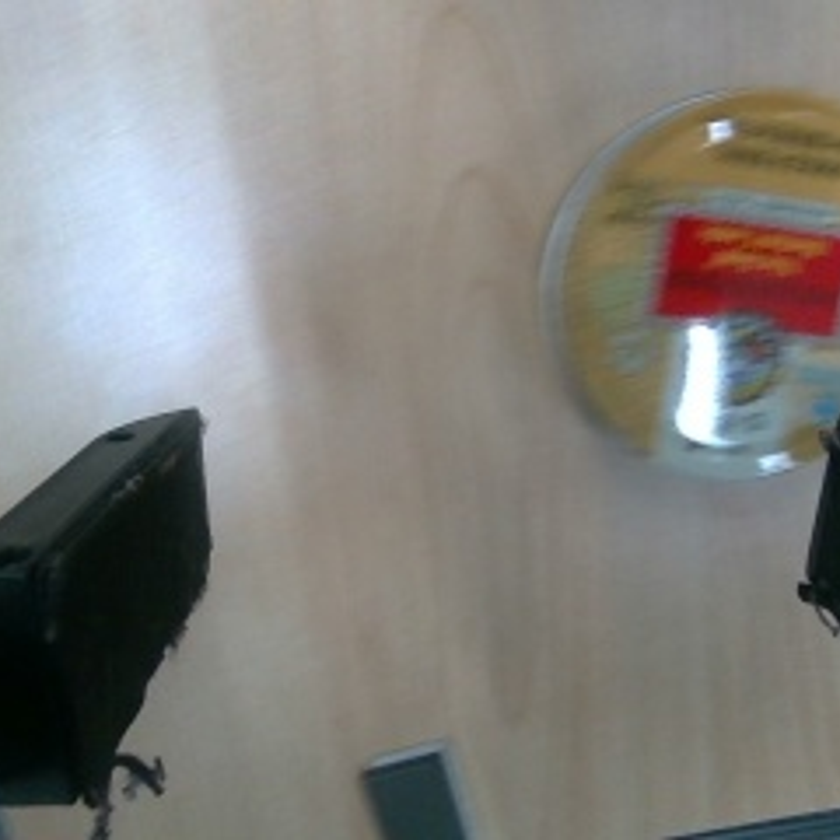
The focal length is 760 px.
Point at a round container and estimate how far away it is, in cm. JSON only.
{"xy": [740, 253], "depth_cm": 13.1}
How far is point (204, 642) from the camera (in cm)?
16.9
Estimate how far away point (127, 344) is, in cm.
15.1
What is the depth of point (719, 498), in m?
0.172
